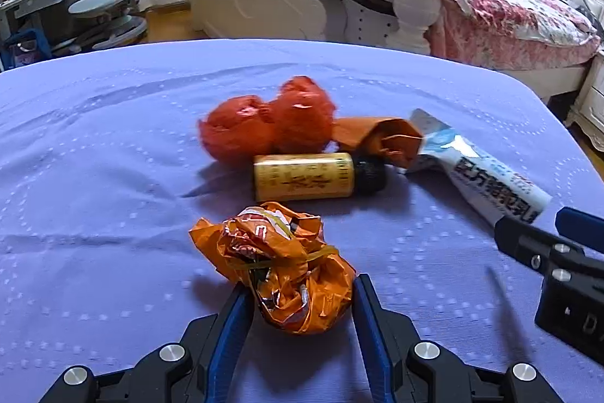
**Question:** What would you say the width of the orange paper scrap at pixel 270,249 is? Write numbers in words.
**Answer:** Two inches.

**Question:** Guess the length of the small brown bottle. Write numbers in words.
**Answer:** Three inches.

**Question:** Would a 0.44 inches slot accommodate the small brown bottle widthwise?
**Answer:** No.

**Question:** What is the depth value of the orange paper scrap at pixel 270,249? Write numbers in words.
**Answer:** Four inches.

**Question:** I'd like the distance from the camera to the small brown bottle. Write numbers in words.
**Answer:** Six inches.

